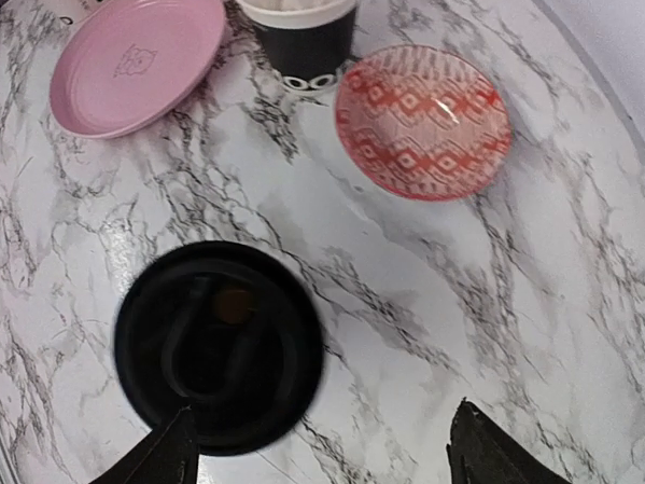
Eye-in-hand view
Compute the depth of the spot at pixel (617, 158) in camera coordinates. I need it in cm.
The distance from the camera to the spot at pixel (617, 158) is 26.7cm.
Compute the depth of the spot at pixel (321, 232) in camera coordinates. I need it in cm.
The distance from the camera to the spot at pixel (321, 232) is 26.8cm.
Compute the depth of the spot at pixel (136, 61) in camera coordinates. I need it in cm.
The distance from the camera to the spot at pixel (136, 61) is 31.0cm.
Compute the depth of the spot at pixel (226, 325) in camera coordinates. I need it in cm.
The distance from the camera to the spot at pixel (226, 325) is 24.8cm.
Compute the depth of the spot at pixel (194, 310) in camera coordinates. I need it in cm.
The distance from the camera to the spot at pixel (194, 310) is 24.6cm.
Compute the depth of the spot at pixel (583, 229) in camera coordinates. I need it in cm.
The distance from the camera to the spot at pixel (583, 229) is 25.6cm.
